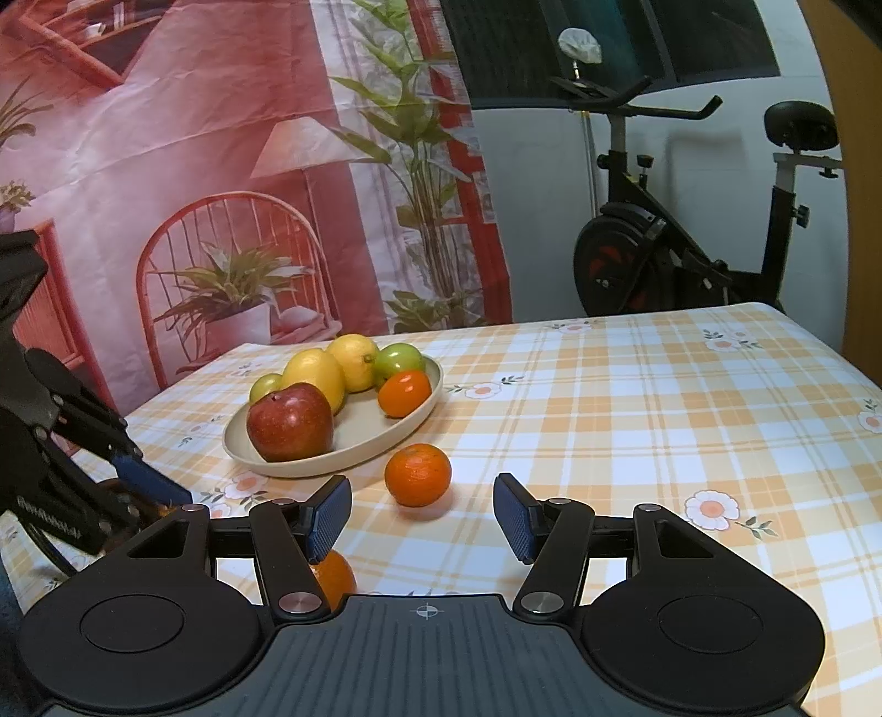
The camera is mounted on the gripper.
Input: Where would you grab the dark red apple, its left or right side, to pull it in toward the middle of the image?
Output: right
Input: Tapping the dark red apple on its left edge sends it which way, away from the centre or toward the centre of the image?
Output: toward the centre
